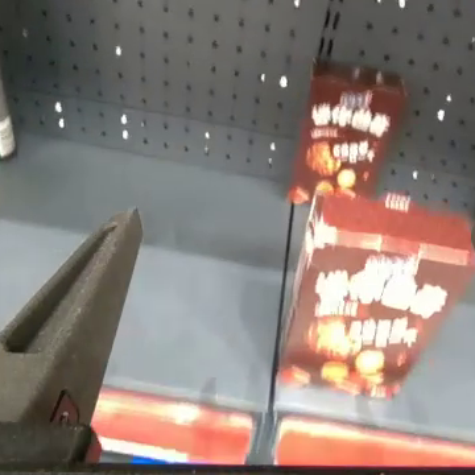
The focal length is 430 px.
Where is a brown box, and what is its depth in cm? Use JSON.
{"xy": [388, 261], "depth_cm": 23.6}
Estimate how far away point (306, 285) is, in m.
0.255
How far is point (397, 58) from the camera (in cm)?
45.4
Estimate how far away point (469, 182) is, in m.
0.538
